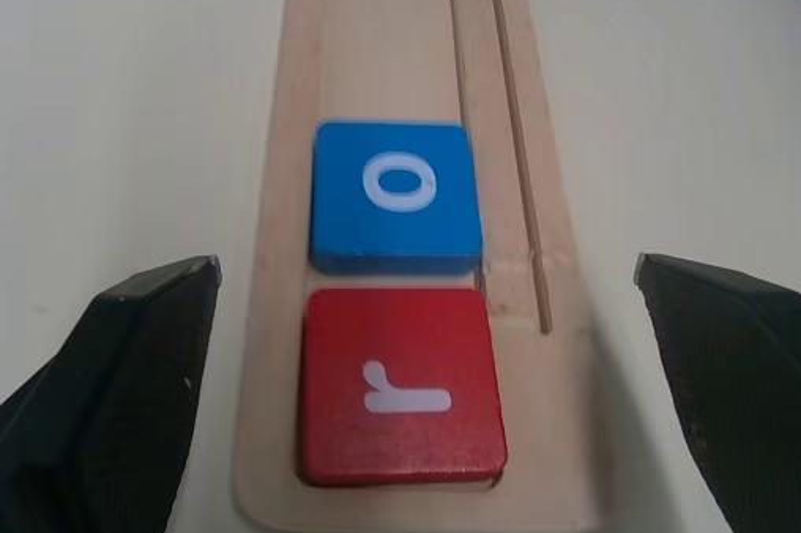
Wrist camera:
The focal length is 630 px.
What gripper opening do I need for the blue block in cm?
Approx. 3.3 centimetres

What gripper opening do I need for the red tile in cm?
Approx. 3.2 centimetres

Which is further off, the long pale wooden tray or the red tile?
The long pale wooden tray

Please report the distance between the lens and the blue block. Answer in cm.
Approx. 12.5 centimetres

